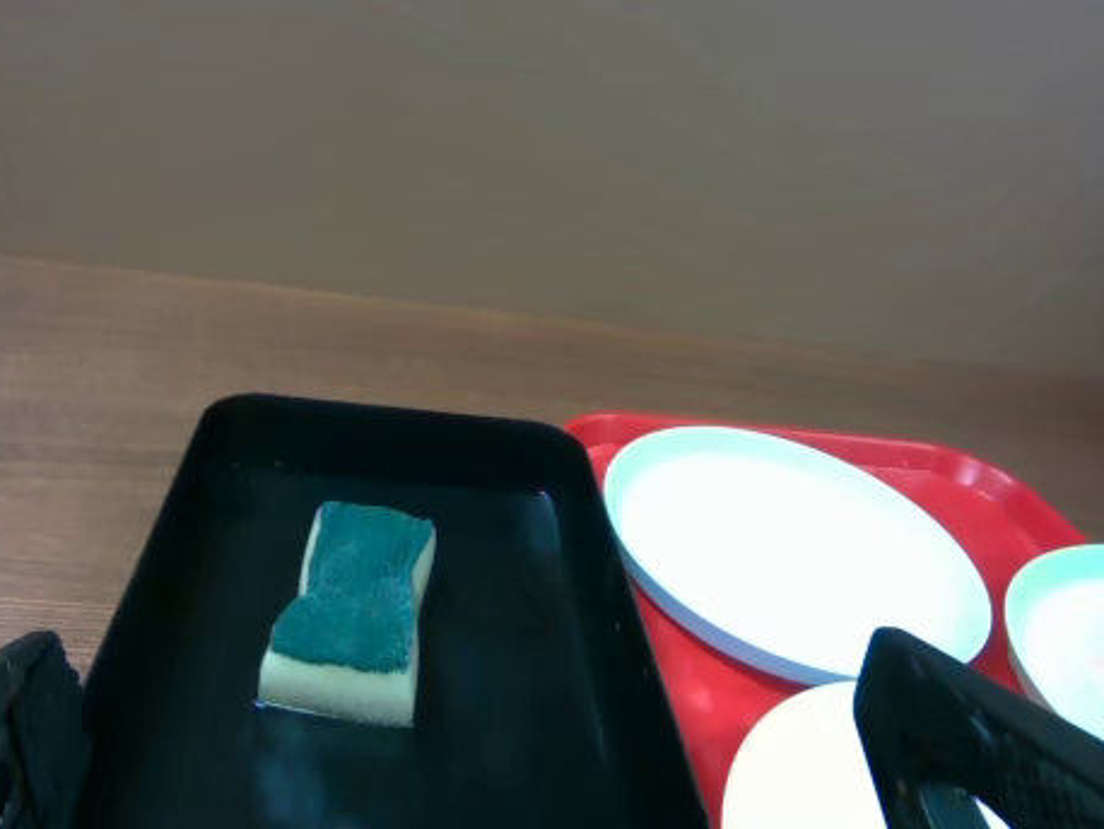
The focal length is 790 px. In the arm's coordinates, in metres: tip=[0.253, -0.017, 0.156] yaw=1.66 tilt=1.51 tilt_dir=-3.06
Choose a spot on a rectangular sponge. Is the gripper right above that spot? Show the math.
Rectangular sponge: pixel (341, 656)
Going straight down, the gripper lands: below the image
Gap right in the image ≈ -0.023 m
Gap up in the image ≈ 0.124 m
Image right, in the arm's axes = (cos(yaw), sin(yaw)) = (cos(1.66), sin(1.66)) = (-0.089, 0.996)
Image up, in the arm's axes = (-sin(yaw), cos(yaw)) = (-0.996, -0.089)
Move = gap right × image right + gap up × image up = -0.023 × (-0.089, 0.996) + 0.124 × (-0.996, -0.089) = (-0.121, -0.034) m
New position = tip + move = (0.253, -0.017) + (-0.121, -0.034) = (0.132, -0.051) m
Length of the move = √((-0.121)² + (-0.034)²) = 0.126 m
Lined up (within 0.02 m)? 0.126 ≥ 0.02, so no
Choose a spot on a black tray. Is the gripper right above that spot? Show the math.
Black tray: pixel (541, 745)
Going straight down, the gripper lands: below the image
Gap right in the image ≈ 0.053 m
Gap up in the image ≈ 0.118 m
Image right, in the arm's axes = (cos(yaw), sin(yaw)) = (cos(1.66), sin(1.66)) = (-0.089, 0.996)
Image up, in the arm's axes = (-sin(yaw), cos(yaw)) = (-0.996, -0.089)
Move = gap right × image right + gap up × image up = 0.053 × (-0.089, 0.996) + 0.118 × (-0.996, -0.089) = (-0.122, 0.042) m
New position = tip + move = (0.253, -0.017) + (-0.122, 0.042) = (0.131, 0.025) m
Length of the move = √((-0.122)² + 0.042²) = 0.129 m
Lined up (within 0.02 m)? 0.129 ≥ 0.02, so no
